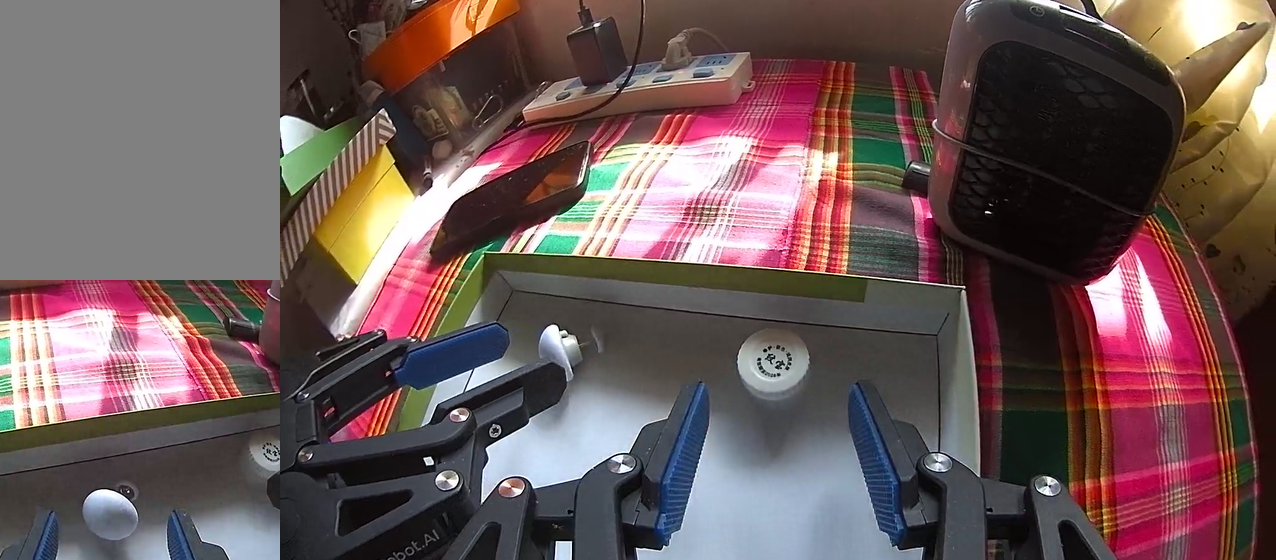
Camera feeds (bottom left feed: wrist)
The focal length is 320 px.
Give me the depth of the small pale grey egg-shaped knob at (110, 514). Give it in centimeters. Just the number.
13.6
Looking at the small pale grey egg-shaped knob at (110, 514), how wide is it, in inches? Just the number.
0.9
